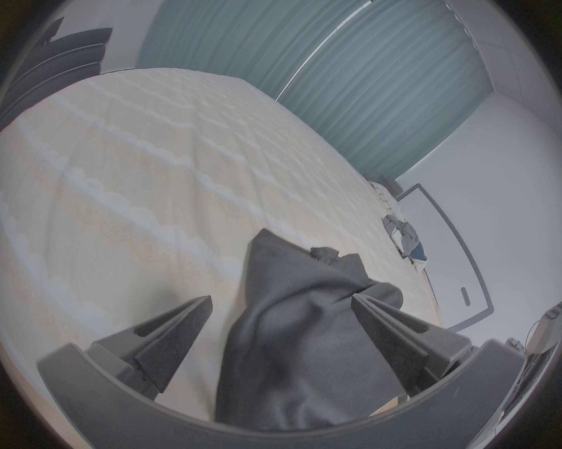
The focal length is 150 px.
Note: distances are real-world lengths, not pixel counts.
I'd like to know the distance between the spot at 168,186 and the spot at 154,269.
=> 7.8 centimetres
Any idea how far the spot at 220,349 is from the spot at 297,191?
=> 24.6 centimetres or so.
What's the distance from my viewpoint to the spot at 154,269?
=> 8.3 centimetres or so.
